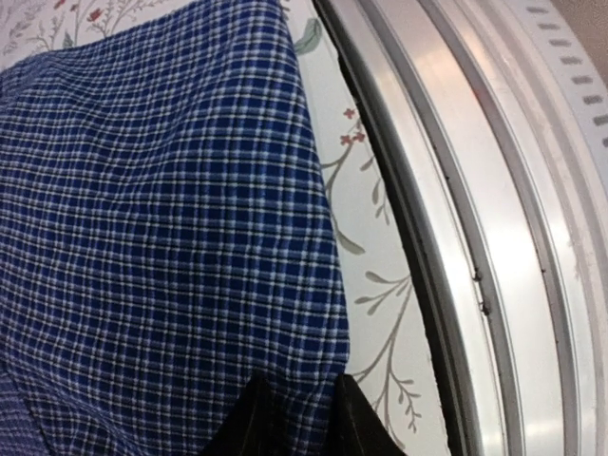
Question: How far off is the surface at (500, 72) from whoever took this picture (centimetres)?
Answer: 10.9 centimeters

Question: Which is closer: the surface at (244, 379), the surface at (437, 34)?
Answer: the surface at (244, 379)

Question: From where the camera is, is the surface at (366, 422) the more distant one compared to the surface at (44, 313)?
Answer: no

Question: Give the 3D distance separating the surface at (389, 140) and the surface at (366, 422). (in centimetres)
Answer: 8.9 centimeters

